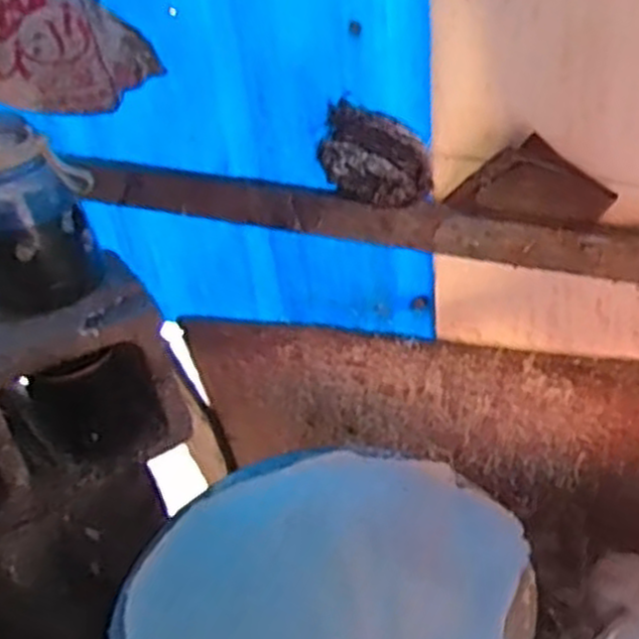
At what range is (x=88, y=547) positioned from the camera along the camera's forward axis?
98.0 centimetres

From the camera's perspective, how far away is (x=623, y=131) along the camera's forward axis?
27.81 inches

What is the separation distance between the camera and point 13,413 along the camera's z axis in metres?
0.891

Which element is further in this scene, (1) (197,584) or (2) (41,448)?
(2) (41,448)

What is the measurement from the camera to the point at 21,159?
0.849 meters

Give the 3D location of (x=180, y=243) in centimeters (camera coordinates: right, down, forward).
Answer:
(-17.3, -9.8, 107.9)

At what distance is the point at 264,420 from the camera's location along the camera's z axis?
45.81 inches

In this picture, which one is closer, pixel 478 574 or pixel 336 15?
pixel 478 574

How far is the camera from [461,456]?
1.046 meters

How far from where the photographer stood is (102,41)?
2.800 feet

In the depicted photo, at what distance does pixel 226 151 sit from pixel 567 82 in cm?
42.7

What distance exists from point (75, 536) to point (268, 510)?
293 millimetres

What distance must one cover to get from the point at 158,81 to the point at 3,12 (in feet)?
0.651

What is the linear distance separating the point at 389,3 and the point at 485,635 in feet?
1.941

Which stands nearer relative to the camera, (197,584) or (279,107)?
(197,584)

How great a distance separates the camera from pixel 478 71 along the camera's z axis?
0.747 metres

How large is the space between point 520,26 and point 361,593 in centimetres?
53.4

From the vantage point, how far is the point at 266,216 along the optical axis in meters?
0.911

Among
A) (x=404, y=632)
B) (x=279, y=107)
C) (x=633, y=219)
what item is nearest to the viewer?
(x=404, y=632)

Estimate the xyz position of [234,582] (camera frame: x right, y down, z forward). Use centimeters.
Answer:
(-7.3, 24.1, 74.4)

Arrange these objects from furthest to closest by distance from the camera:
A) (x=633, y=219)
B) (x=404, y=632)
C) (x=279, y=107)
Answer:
1. (x=279, y=107)
2. (x=633, y=219)
3. (x=404, y=632)

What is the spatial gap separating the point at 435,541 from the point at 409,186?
1.190 feet

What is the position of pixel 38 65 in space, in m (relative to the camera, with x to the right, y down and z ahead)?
(-0.270, -0.252, 0.850)
